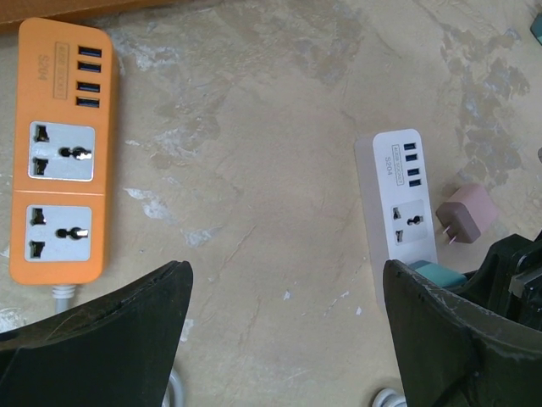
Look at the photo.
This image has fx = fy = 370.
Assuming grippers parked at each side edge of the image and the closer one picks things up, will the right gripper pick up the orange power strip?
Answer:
no
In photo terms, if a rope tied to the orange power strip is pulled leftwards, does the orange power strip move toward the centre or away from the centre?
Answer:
away from the centre
